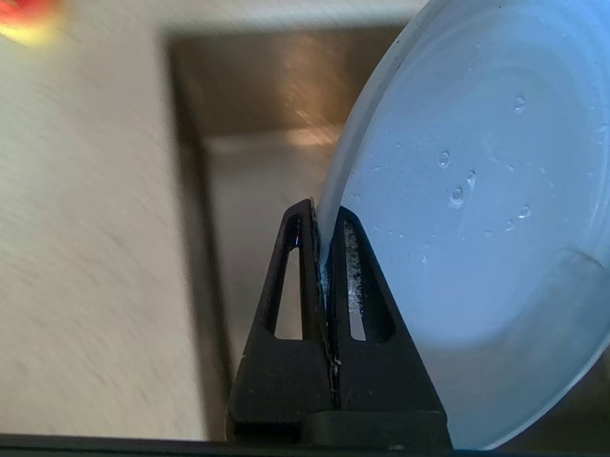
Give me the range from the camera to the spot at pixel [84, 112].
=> I'd say 258 mm.
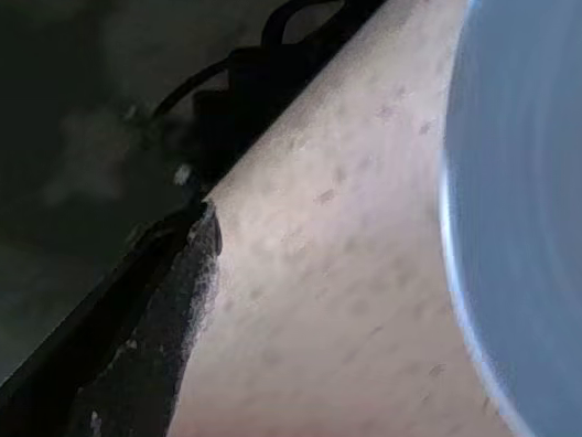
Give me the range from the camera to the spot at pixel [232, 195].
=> I'd say 150 mm.
